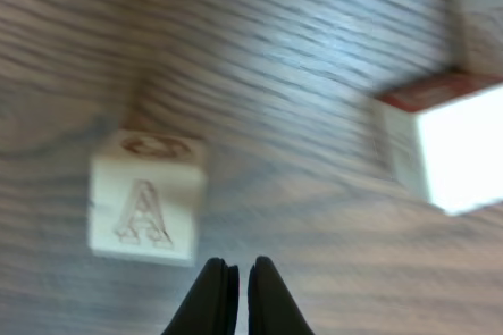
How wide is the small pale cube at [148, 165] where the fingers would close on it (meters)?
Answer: 0.03 m
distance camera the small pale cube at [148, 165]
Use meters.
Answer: 0.10 m
